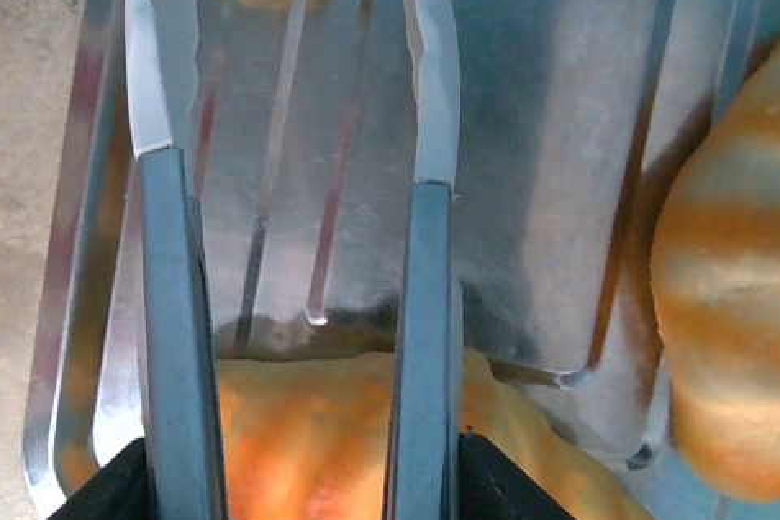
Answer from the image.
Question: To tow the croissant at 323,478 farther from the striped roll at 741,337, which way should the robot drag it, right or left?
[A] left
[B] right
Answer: [A] left

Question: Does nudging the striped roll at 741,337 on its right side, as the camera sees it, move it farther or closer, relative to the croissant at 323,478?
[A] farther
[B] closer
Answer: [B] closer

